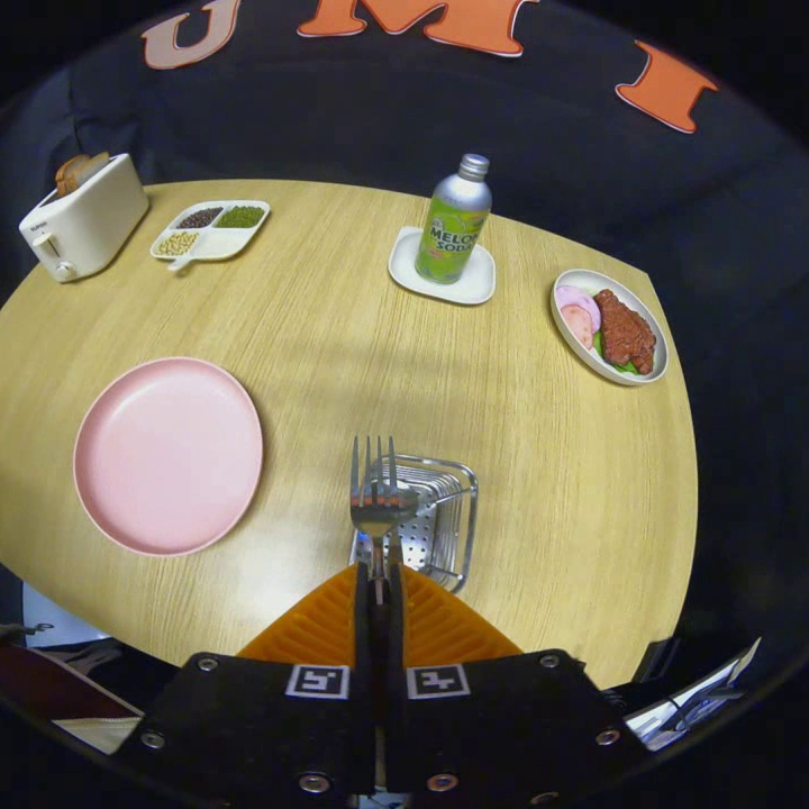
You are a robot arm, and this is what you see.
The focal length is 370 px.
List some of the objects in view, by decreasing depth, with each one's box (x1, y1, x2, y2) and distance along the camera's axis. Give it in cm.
1. white divided tray: [149, 200, 271, 272], 39.9 cm
2. brown fried meat: [593, 289, 656, 374], 38.3 cm
3. pink plate: [73, 357, 263, 556], 30.3 cm
4. metal wire basket: [349, 452, 478, 593], 29.7 cm
5. green bottle: [416, 154, 491, 284], 29.1 cm

